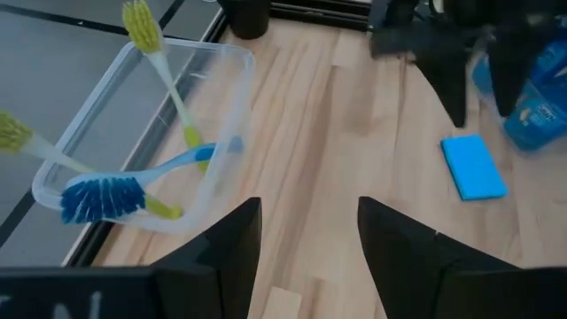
Q1. How long would the blue sponge near (477, 177) be if I held it up to a ruler? (in inches)
A1. about 4.1 inches

Q2. Tell me the distance from the viewpoint to the yellow-green dish brush near (144, 31). (in inches)
A2. about 13.9 inches

Q3. Which is farther away in this picture, the blue sponge near (477, 177) or the blue brush near (103, 195)?
A3. the blue sponge

